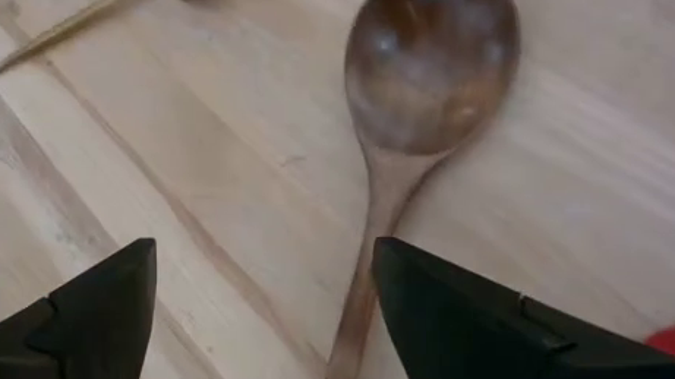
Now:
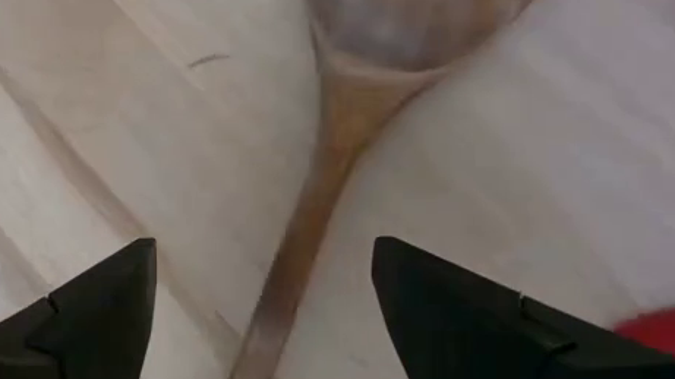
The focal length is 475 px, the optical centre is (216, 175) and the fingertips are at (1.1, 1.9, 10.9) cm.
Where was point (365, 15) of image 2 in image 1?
[389, 121]
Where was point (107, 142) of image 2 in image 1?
[227, 222]
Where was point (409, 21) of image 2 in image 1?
[417, 123]
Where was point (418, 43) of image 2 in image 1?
[425, 136]
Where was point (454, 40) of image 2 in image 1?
[451, 132]
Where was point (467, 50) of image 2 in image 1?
[463, 136]
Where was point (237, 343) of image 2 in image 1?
[324, 368]
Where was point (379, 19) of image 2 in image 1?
[400, 123]
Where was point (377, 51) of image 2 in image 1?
[399, 144]
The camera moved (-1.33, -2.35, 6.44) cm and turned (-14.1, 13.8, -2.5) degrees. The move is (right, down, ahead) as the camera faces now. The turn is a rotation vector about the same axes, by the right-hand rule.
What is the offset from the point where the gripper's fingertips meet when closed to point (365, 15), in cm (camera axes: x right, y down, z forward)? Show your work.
In image 1: (389, 121)
Lens distortion: small
Corrected for the turn = (389, 121) rotated by (14.1, -13.8, 2.5) degrees = (278, 8)
Parallax in x = 278 − 365 = -87 px
Pixels from centre = 278 − 216 = 62 px
Depth = (focal length × move right − pixels from centre × move ahead) ÷ parallax = (475 × (-1.33) − 62 × 6.44) ÷ (-87) = (-631.75 − 399.28) ÷ (-87) = -1031.03 ÷ (-87) = 11.9 cm
Right of the camera = (x − centre x) × depth ÷ focal length = (365 − 216) × 11.9 ÷ 475 = 3.7 cm
Down from the camera = (y − centre y) × depth ÷ focal length = (15 − 175) × 11.9 ÷ 475 = -4.0 cm
From the fingertips = (right, down, depth) − fingertips = (3.7, -4.0, 11.9) − (1.1, 1.9, 10.9) = (2.6, -5.9, 1.0) cm
Between the fingers? no
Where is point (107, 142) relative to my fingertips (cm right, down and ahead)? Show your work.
In image 1: (227, 222)
Lens distortion: small
Corrected for the turn = (227, 222) rotated by (14.1, -13.8, 2.5) degrees = (111, 101)
Parallax in y = 101 − 142 = -41 px
Pixels from centre = 101 − 175 = -74 px
Depth = (focal length × move down − pixels from centre × move ahead) ÷ parallax = (475 × (-2.35) − (-74) × 6.44) ÷ (-41) = (-1116.25 − (-476.56)) ÷ (-41) = -639.69 ÷ (-41) = 15.6 cm
Right of the camera = (x − centre x) × depth ÷ focal length = (107 − 216) × 15.6 ÷ 475 = -3.6 cm
Down from the camera = (y − centre y) × depth ÷ focal length = (142 − 175) × 15.6 ÷ 475 = -1.1 cm
From the fingertips = (right, down, depth) − fingertips = (-3.6, -1.1, 15.6) − (1.1, 1.9, 10.9) = (-4.7, -3.0, 4.7) cm
Between the fingers? no
